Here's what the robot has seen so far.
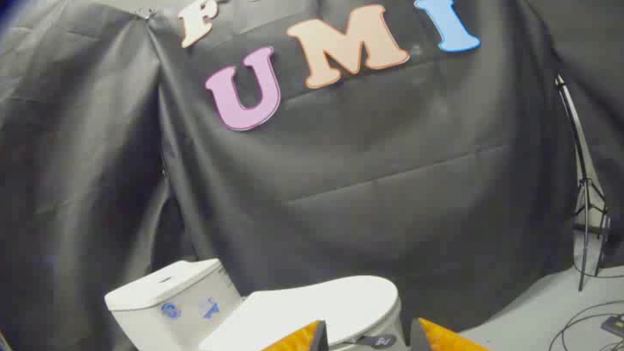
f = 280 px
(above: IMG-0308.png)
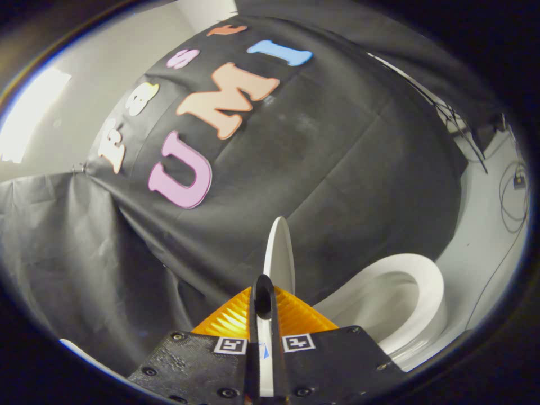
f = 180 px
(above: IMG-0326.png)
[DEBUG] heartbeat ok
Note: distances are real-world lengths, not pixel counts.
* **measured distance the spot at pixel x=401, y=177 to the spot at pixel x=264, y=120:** 51.1 cm
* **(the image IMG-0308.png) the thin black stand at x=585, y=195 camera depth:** 64.2 cm
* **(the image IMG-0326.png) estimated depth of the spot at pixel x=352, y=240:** 54.0 cm
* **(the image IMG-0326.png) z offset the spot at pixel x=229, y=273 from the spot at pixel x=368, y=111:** 16.9 cm
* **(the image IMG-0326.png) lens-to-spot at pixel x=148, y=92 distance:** 61.9 cm
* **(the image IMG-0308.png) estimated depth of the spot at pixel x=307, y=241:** 85.2 cm
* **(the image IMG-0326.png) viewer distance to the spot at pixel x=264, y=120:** 55.7 cm
